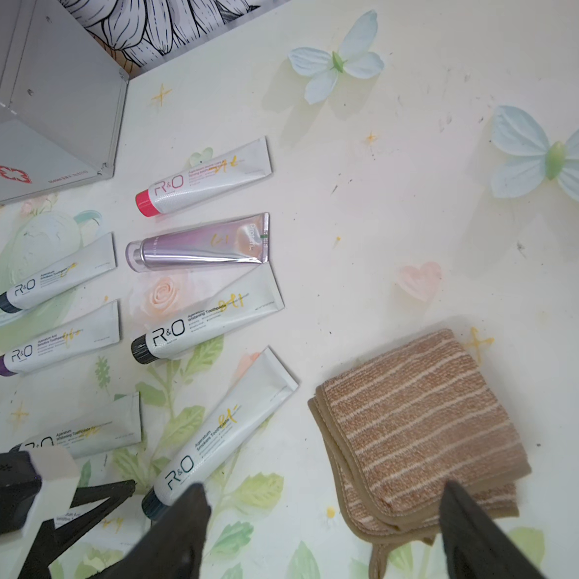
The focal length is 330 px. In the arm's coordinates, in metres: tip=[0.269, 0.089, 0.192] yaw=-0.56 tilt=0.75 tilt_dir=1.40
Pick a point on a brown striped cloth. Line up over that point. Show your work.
Brown striped cloth: at (414, 424)
Going straight down, the gripper lands at: (399, 424)
Gap right in the picture: about 0.012 m
Gap up in the picture: about 0.000 m
Picture right, in the arm's axes = (cos(yaw), sin(yaw)) = (cos(-0.56), sin(-0.56)) = (0.847, -0.531)
Picture up, in the arm's axes = (-sin(yaw), cos(yaw)) = (0.531, 0.847)
Move = gap right * picture right + gap up * picture up = 0.012 * (0.847, -0.531) + 0.000 * (0.531, 0.847) = (0.010, -0.006) m
New position = tip + move = (0.269, 0.089) + (0.010, -0.006) = (0.279, 0.083) m
Length of the move = sqrt(0.010^2 + (-0.006)^2) = 0.012 m
Lined up already (within 0.02 m)? 0.012 < 0.02, so yes
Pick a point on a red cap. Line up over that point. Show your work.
Red cap: at (143, 201)
Going straight down, the gripper lands at: (399, 424)
Gap right in the picture: about -0.289 m
Gap up in the picture: about 0.220 m
Picture right, in the arm's axes = (cos(yaw), sin(yaw)) = (cos(-0.56), sin(-0.56)) = (0.847, -0.531)
Picture up, in the arm's axes = (-sin(yaw), cos(yaw)) = (0.531, 0.847)
Move = gap right * picture right + gap up * picture up = -0.289 * (0.847, -0.531) + 0.220 * (0.531, 0.847) = (-0.128, 0.340) m
New position = tip + move = (0.269, 0.089) + (-0.128, 0.340) = (0.141, 0.429) m
Length of the move = sqrt((-0.128)^2 + 0.340^2) = 0.363 m
Lined up already (within 0.02 m)? 0.363 >= 0.02, so no
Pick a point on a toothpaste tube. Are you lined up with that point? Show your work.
Toothpaste tube: at (241, 166)
Going straight down, the gripper lands at: (399, 424)
Gap right in the picture: about -0.167 m
Gap up in the picture: about 0.248 m
Picture right, in the arm's axes = (cos(yaw), sin(yaw)) = (cos(-0.56), sin(-0.56)) = (0.847, -0.531)
Picture up, in the arm's axes = (-sin(yaw), cos(yaw)) = (0.531, 0.847)
Move = gap right * picture right + gap up * picture up = -0.167 * (0.847, -0.531) + 0.248 * (0.531, 0.847) = (-0.010, 0.299) m
New position = tip + move = (0.269, 0.089) + (-0.010, 0.299) = (0.259, 0.388) m
Length of the move = sqrt((-0.010)^2 + 0.299^2) = 0.299 m
Lined up (within 0.02 m)? 0.299 >= 0.02, so no
